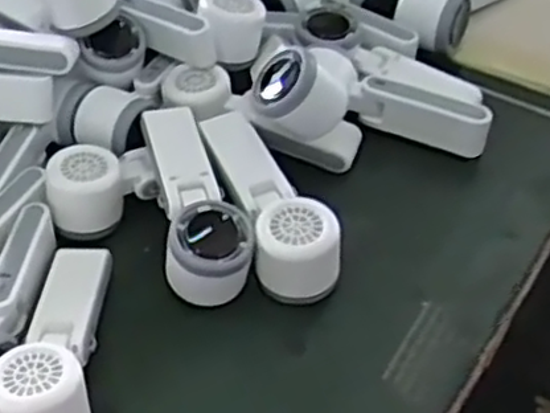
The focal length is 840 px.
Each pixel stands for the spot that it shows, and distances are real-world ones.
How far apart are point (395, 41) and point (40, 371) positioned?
433mm

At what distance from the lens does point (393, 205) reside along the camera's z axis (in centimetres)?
66.3

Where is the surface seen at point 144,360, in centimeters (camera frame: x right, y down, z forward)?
(-8.9, 10.4, 56.9)

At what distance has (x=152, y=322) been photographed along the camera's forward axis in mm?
590

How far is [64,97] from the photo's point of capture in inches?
26.88

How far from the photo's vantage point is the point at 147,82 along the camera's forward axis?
2.299ft

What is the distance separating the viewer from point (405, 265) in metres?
0.624

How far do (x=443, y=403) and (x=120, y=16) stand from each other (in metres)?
0.394

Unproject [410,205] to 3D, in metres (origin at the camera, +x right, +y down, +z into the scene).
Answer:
(0.102, -0.001, 0.665)

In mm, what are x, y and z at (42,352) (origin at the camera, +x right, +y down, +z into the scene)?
(-142, 89, 502)

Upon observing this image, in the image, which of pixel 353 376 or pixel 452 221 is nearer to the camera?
pixel 353 376

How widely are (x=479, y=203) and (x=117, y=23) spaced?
332 mm

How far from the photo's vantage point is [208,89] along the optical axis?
69.5 centimetres

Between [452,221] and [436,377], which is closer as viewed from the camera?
[436,377]

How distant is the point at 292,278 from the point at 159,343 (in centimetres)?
10.3

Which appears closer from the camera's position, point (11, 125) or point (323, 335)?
point (323, 335)

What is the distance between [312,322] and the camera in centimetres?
59.1

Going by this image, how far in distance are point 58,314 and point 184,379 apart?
94 millimetres

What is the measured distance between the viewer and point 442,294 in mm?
602

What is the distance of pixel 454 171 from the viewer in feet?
2.289

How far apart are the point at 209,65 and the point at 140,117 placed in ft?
0.283
